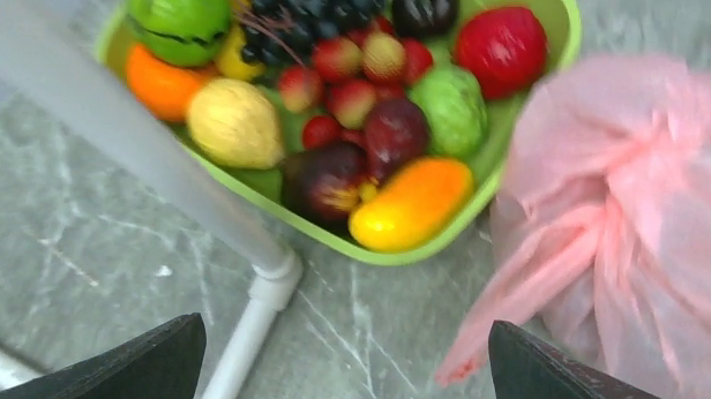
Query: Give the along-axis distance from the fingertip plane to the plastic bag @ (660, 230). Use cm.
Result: About 10.7 centimetres.
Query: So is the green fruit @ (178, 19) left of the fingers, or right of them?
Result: left
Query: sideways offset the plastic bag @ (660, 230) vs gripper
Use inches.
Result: 6.5 inches right, roughly.
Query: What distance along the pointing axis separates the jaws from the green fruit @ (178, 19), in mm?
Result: Something like 303 millimetres.
